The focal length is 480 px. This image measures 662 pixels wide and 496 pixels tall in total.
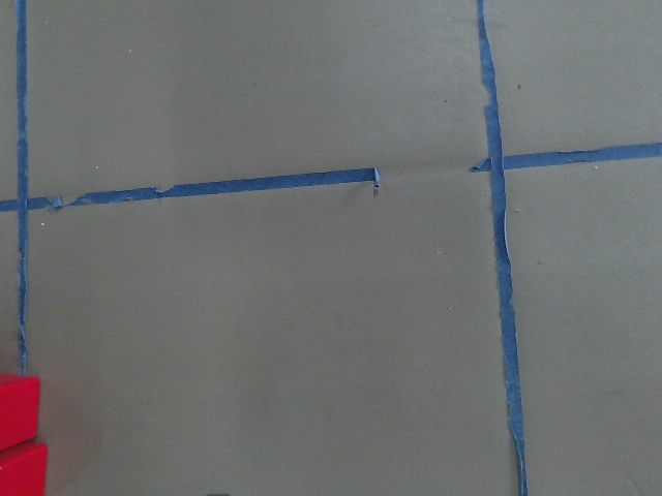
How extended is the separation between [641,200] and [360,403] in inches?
9.95

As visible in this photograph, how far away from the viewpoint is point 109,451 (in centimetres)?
38.5

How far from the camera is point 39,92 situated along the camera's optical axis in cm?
42.0

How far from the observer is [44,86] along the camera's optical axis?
41.9cm

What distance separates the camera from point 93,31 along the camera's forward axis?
417mm

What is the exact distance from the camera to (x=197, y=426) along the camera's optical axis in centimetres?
37.6

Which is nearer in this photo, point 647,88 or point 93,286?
point 647,88

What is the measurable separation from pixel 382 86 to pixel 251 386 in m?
0.257

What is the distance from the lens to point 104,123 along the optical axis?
0.408 meters

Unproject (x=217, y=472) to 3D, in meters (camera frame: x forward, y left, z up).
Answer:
(0.371, 0.089, -0.176)

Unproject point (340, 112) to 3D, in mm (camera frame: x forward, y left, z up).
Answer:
(380, -7, 107)

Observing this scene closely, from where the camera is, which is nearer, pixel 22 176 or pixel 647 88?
pixel 647 88

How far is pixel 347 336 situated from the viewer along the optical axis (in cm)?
36.5

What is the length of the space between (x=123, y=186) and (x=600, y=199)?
374 millimetres

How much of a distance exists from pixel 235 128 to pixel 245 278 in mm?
123

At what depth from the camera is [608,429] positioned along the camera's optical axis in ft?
1.098

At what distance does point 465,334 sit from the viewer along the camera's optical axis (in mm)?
353

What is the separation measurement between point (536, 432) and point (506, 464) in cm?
3.1

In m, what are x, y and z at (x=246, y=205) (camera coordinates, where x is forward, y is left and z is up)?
(0.385, 0.069, 0.033)

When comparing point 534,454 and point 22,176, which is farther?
point 22,176

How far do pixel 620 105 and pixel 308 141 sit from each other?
0.233 m
